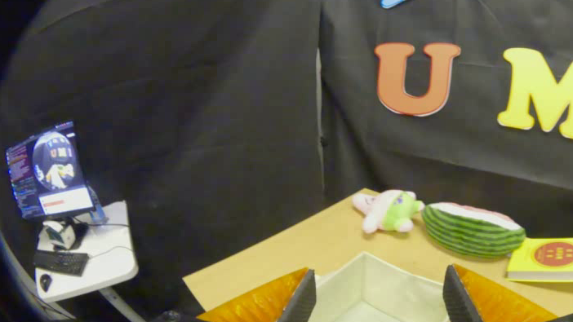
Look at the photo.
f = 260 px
What's the as-the-crow-flies distance from the surface at (544, 46) to the plush toy at (388, 209) (centimetres)? No need to be exact. Just the number.
77
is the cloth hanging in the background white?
no, the cloth hanging in the background is black.
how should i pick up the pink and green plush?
close the fingers gently around its soft body and lift it straight up.
What distance is the plush toy at (388, 209) from the camera at (centimetres)? No need to be exact. Just the number.
68
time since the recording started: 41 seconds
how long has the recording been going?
it's been going for 41 seconds.
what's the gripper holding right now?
it doesn't look like it's holding anything, the fingers are just open.
